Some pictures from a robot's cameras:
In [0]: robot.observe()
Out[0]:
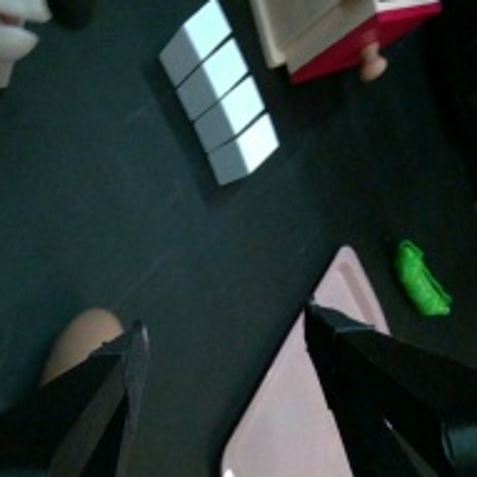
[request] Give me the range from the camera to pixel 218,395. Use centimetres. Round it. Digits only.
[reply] 28
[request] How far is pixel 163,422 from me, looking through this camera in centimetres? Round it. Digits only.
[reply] 26
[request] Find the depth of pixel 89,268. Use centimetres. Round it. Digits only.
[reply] 24
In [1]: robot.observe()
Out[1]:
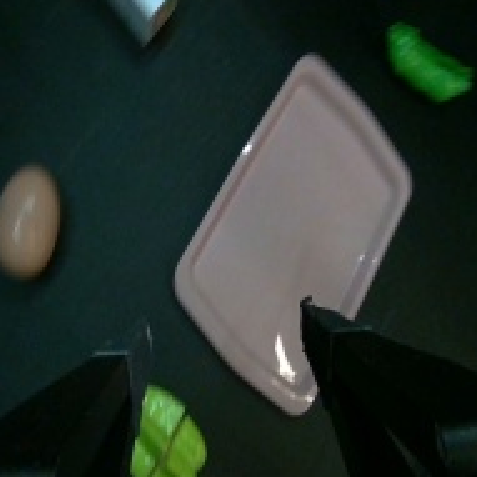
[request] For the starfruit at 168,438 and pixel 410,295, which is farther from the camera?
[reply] pixel 410,295
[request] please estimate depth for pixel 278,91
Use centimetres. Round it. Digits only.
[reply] 34
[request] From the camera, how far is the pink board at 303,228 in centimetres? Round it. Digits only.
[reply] 33
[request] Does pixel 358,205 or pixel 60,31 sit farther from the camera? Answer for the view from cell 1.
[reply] pixel 358,205
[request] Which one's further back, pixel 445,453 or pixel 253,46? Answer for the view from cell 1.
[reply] pixel 253,46
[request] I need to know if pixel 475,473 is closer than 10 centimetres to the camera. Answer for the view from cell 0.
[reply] Yes
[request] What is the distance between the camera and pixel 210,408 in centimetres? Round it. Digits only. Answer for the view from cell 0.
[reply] 28
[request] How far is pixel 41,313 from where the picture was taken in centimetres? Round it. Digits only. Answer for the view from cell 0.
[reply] 22
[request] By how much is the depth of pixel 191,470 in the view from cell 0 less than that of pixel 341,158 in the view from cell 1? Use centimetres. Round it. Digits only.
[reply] 9
